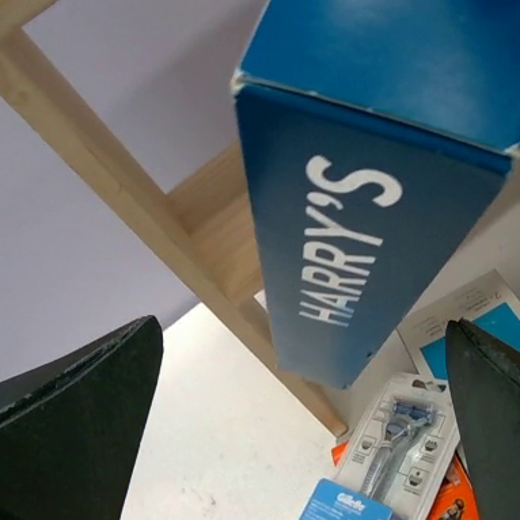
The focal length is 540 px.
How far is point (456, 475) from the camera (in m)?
0.40
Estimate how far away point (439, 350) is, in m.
0.49
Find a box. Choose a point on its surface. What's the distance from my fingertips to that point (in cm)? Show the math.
Where the fingertips would meet: pixel (304, 328), depth ≈ 14.9 cm
Box: pixel (387, 78), depth ≈ 6.4 cm
Forward = object depth - fingertip depth = 6.4 - 14.9 = -8.5 cm
Right of the fingertips ≈ 1.3 cm
Down from the fingertips ≈ -4.0 cm
Distance = √(forward² + right² + down²) = √((-8.5)² + 1.3² + (-4.0)²) = 9.5 cm
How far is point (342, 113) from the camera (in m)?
0.06
